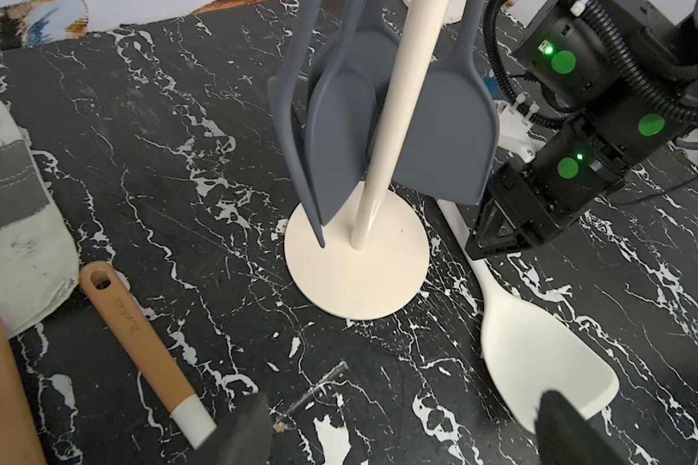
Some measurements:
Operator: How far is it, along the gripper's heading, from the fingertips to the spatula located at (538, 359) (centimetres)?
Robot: 17 centimetres
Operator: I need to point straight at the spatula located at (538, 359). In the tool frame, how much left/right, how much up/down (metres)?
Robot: right: 0.11 metres and down: 0.18 metres
